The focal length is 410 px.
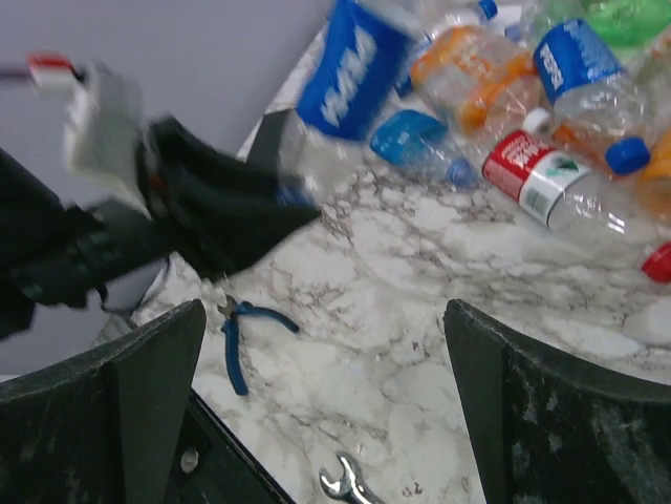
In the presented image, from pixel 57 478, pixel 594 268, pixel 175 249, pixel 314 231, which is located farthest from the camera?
pixel 314 231

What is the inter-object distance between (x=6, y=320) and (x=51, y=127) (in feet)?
1.551

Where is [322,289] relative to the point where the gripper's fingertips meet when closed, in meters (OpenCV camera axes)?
(-0.016, 0.026, 0.394)

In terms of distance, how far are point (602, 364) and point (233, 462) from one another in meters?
0.417

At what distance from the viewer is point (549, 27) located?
42.3 cm

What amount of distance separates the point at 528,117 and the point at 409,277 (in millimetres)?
217

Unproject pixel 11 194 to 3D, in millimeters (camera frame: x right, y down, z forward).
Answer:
(-183, -34, 227)

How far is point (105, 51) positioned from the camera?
0.635 m

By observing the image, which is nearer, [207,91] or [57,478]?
[57,478]

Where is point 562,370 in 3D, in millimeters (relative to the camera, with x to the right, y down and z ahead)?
(44, 23, 81)

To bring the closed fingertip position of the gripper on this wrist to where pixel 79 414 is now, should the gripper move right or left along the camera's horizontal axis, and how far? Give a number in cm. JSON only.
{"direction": "left", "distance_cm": 4.4}

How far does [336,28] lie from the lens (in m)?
0.235

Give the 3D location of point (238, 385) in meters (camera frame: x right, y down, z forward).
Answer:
(-0.130, 0.170, 0.533)

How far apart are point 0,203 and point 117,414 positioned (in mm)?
200

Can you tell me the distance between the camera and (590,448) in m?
0.063

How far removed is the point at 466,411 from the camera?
0.125 metres

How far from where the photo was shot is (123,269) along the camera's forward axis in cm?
28.1

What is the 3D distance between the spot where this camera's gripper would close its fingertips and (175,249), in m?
0.165

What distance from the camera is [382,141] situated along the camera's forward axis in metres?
0.536

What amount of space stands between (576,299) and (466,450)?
173 millimetres

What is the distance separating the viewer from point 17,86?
0.578 metres

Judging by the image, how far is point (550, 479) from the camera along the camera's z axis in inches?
2.97

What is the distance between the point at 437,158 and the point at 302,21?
56.1 cm

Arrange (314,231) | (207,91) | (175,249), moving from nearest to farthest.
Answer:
(175,249)
(314,231)
(207,91)

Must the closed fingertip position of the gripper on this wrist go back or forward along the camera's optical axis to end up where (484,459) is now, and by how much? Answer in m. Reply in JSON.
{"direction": "back", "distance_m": 0.040}

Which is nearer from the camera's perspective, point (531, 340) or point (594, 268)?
point (531, 340)

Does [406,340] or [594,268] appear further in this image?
[406,340]
